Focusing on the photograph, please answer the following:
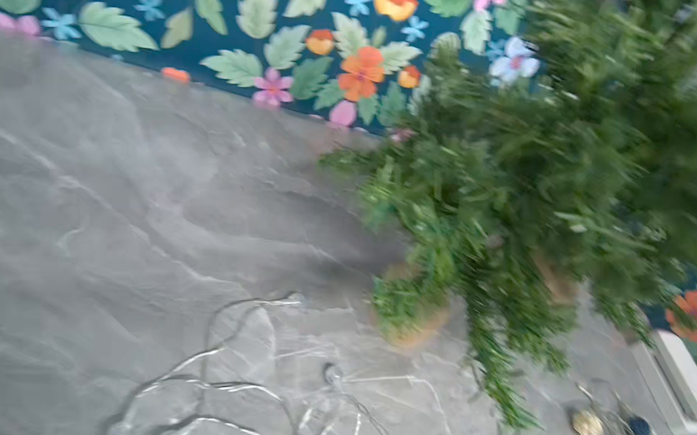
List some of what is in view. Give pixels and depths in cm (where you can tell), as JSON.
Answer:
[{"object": "string light", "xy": [242, 386]}, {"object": "tree", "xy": [624, 155], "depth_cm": 22.1}]

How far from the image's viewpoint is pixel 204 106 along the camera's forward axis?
51.3 centimetres

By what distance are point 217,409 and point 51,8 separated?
466mm

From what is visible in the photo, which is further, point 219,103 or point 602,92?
point 219,103

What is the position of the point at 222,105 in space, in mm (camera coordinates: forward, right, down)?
(534, -171, -141)

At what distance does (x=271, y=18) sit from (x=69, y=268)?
377 millimetres

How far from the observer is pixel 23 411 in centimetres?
24.4

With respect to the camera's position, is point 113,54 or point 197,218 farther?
point 113,54

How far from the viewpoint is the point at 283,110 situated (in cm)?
60.6

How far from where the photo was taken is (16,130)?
0.38m

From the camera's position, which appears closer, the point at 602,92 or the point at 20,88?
the point at 602,92

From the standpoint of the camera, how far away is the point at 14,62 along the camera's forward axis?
0.42 metres

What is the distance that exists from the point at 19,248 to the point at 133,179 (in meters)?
0.12

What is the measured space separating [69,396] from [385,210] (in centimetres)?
25.6

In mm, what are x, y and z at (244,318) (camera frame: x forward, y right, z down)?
(352, -100, 92)

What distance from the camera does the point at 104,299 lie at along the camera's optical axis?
311 mm

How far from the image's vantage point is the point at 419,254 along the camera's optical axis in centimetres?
25.7

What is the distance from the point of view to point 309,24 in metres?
0.54
